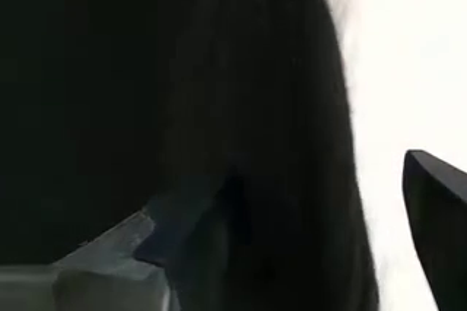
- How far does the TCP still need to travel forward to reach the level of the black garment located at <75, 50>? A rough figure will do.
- approximately 8 centimetres
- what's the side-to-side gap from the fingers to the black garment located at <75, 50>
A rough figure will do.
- 9 centimetres left
